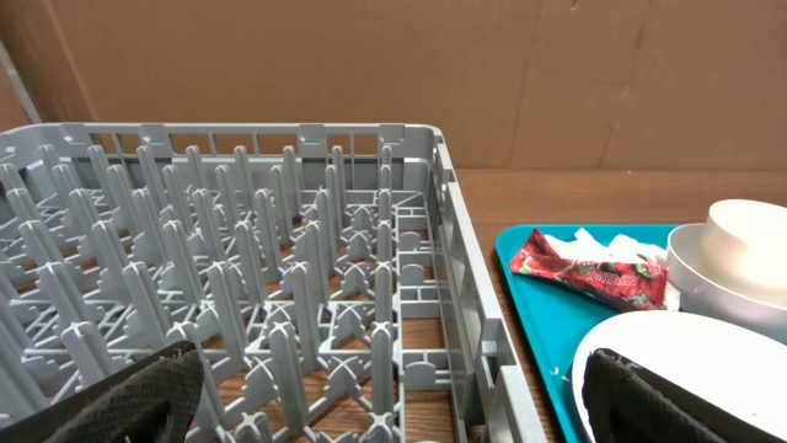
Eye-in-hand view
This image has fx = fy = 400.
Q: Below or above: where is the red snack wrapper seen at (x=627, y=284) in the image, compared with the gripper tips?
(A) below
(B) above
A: B
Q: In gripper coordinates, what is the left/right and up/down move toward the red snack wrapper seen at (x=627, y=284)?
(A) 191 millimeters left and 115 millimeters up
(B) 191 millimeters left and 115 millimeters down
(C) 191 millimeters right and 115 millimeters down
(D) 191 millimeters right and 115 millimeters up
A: C
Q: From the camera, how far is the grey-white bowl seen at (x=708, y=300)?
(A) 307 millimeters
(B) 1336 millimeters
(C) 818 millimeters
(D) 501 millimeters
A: A
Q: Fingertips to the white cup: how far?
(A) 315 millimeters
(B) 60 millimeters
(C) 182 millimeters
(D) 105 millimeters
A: A
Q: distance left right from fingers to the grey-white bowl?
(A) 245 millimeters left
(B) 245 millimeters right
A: B
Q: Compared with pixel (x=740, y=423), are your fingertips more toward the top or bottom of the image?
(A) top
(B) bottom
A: A
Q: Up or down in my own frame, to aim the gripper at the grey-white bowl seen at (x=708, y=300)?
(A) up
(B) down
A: B
